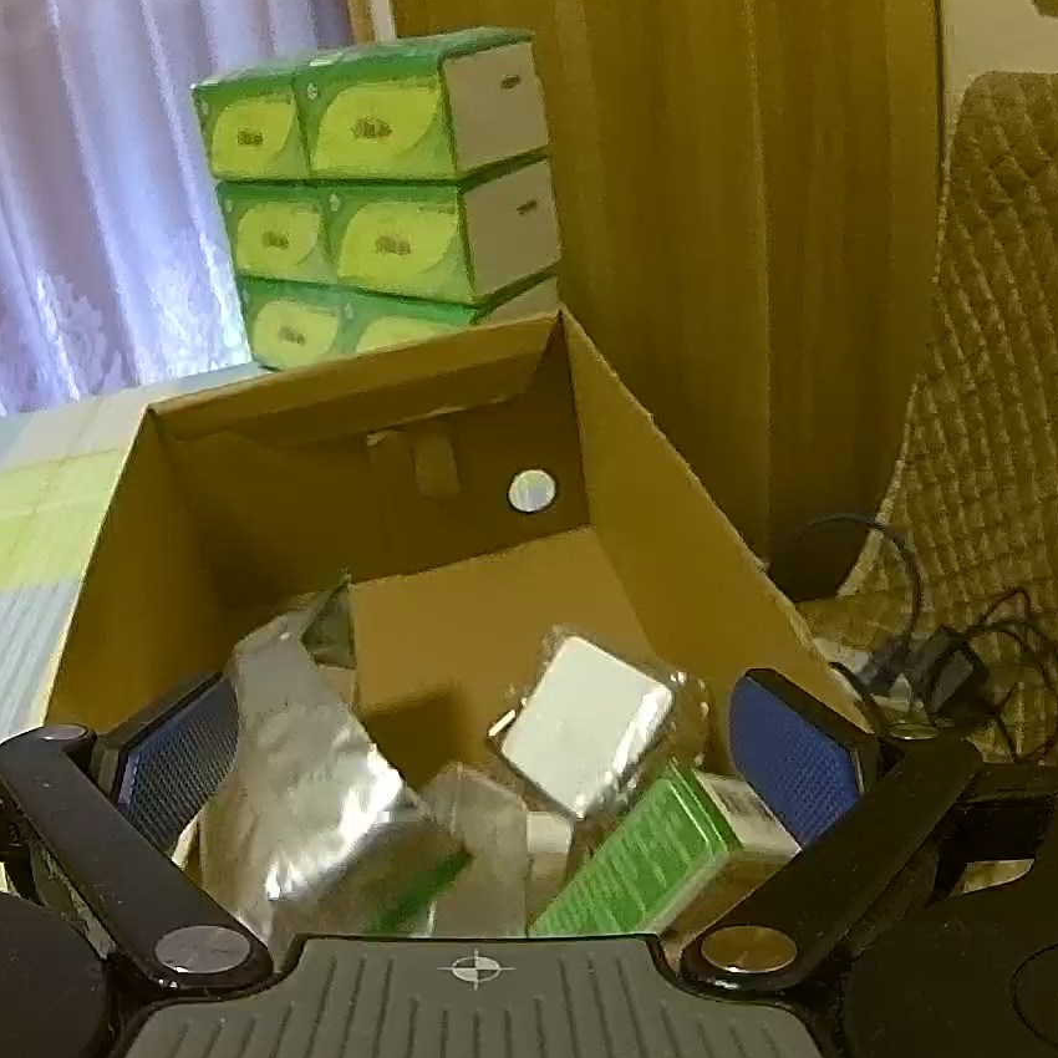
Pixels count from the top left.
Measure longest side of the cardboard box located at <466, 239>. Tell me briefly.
My estimate is 16.1cm.
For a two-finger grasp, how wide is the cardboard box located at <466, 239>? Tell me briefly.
About 7.7cm, judging by the image.
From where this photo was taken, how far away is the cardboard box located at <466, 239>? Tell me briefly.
It's 56.4cm away.
